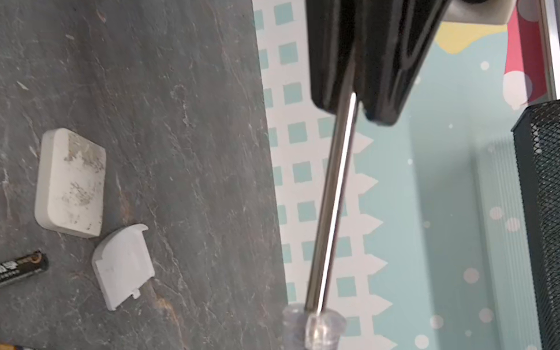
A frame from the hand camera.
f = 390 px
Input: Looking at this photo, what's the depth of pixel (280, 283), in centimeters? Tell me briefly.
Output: Pixel (280, 283) appears at a camera distance of 56.3 cm.
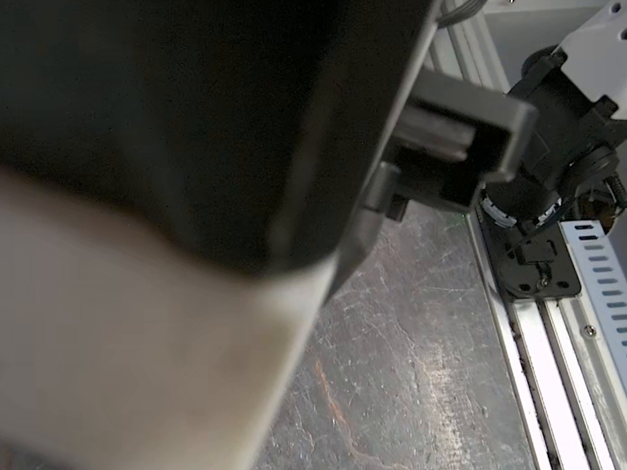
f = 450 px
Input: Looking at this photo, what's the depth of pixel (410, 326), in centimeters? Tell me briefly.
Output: Pixel (410, 326) appears at a camera distance of 41.5 cm.
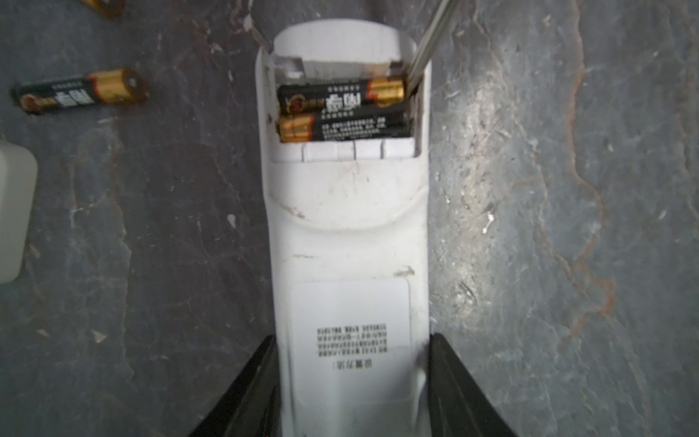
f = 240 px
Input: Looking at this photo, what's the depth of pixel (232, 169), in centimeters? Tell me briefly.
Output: Pixel (232, 169) appears at a camera distance of 9.8 cm.
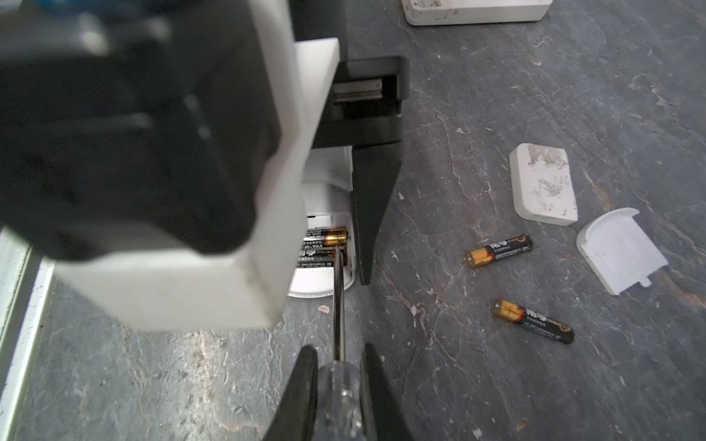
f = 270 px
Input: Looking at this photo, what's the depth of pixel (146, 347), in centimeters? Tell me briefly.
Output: Pixel (146, 347) appears at a camera distance of 14.6 cm.
